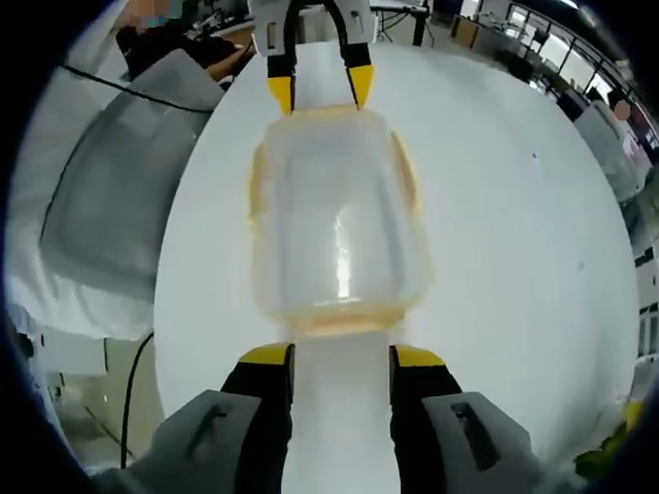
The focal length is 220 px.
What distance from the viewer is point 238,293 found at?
0.628 ft

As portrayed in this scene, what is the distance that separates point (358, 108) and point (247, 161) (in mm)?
154

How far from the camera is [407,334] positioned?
0.572 ft

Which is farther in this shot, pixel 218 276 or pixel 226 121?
pixel 226 121

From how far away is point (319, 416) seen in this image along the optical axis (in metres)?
0.15

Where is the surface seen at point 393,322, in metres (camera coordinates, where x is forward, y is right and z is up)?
(0.179, 0.049, -0.063)

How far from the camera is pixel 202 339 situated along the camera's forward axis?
17.6cm

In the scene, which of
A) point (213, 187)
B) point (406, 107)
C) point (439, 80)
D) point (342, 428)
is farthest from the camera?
point (439, 80)

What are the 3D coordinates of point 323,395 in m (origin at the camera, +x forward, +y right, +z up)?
(0.159, -0.012, -0.127)

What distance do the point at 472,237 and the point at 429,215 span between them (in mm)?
54

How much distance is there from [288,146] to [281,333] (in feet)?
0.72

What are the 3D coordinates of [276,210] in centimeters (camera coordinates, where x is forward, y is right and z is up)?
(21.9, -6.4, 4.1)

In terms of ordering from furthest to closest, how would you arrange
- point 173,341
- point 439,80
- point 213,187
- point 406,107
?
point 439,80, point 406,107, point 213,187, point 173,341

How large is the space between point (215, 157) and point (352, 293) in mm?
260

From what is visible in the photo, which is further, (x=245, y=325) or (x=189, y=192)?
(x=189, y=192)

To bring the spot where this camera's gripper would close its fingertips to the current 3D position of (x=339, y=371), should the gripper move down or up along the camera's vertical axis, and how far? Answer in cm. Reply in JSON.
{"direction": "down", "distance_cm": 4.8}

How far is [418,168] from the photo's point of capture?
23.2 centimetres

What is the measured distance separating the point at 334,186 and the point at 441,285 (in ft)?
0.48

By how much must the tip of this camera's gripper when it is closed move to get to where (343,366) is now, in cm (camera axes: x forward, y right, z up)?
(4.0, -0.6, -4.5)

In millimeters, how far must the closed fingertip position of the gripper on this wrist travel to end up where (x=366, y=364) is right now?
60

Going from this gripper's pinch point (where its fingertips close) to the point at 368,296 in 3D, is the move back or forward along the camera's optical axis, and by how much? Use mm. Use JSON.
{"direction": "forward", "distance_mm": 59}

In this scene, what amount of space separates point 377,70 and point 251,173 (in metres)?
0.34

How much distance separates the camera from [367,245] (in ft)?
0.67

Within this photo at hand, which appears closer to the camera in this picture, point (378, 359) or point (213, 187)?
point (378, 359)

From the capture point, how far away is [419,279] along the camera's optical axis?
0.19m

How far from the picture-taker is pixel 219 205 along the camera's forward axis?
22.6 cm

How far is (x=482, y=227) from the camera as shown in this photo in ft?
0.67
